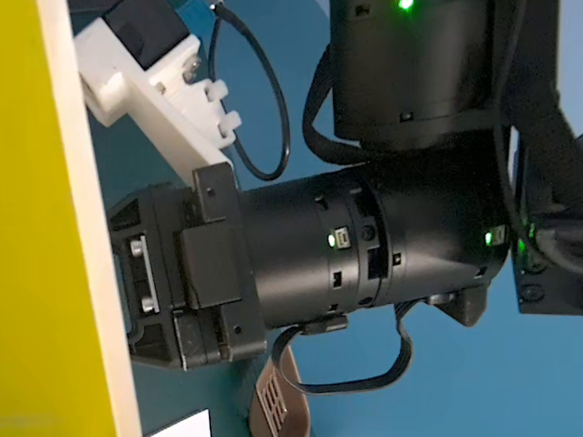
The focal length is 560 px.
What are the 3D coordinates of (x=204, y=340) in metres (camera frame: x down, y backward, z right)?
(0.042, -0.205, -0.032)

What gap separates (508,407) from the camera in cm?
62.1

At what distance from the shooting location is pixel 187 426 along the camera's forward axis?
36.7 centimetres

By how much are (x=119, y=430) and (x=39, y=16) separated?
0.051m

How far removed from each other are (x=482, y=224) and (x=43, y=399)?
19.9 cm

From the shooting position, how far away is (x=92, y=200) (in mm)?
67

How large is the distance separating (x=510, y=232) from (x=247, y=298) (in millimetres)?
102

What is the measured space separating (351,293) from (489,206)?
0.187 ft

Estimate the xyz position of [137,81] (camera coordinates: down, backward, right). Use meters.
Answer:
(-0.051, -0.222, -0.061)

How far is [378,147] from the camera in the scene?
0.784 ft

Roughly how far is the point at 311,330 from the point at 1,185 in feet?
0.604

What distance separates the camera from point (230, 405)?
0.431m

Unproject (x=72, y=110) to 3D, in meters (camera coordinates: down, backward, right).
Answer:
(-0.012, -0.064, -0.026)

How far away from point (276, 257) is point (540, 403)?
1.571 feet

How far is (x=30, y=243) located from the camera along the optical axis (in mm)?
66

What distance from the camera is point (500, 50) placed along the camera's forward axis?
0.219 m

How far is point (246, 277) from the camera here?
202mm

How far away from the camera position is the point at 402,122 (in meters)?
0.227
